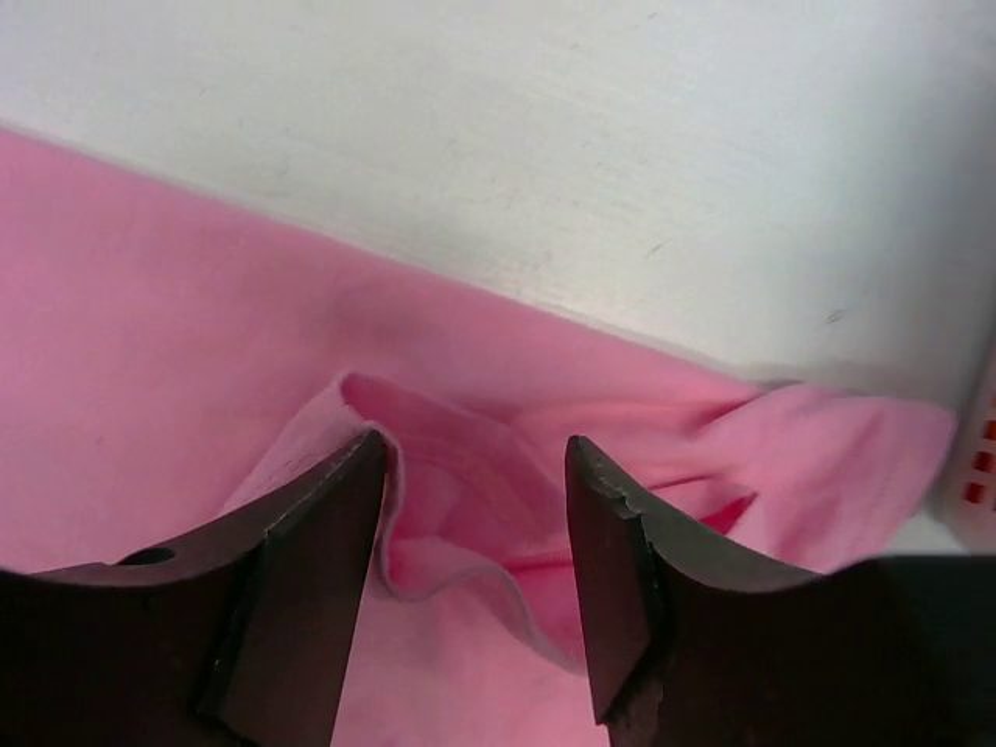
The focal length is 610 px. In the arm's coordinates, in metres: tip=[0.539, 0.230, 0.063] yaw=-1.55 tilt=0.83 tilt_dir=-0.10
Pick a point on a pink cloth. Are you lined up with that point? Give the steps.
Pink cloth: at (181, 327)
Spot straight below the gripper: (463, 433)
Gap right in the image: about -0.080 m
Gap up in the image: about 0.031 m
Image right, in the arm's axes = (cos(yaw), sin(yaw)) = (cos(-1.55), sin(-1.55)) = (0.021, -1.000)
Image up, in the arm's axes = (-sin(yaw), cos(yaw)) = (1.000, 0.021)
Move = gap right * image right + gap up * image up = -0.080 * (0.021, -1.000) + 0.031 * (1.000, 0.021) = (0.029, 0.081) m
Goal = tip + move = (0.539, 0.230) + (0.029, 0.081) = (0.568, 0.311) m
Length of the move = sqrt(0.029^2 + 0.081^2) = 0.086 m
Lined up (within 0.02 m)? 0.086 >= 0.02, so no
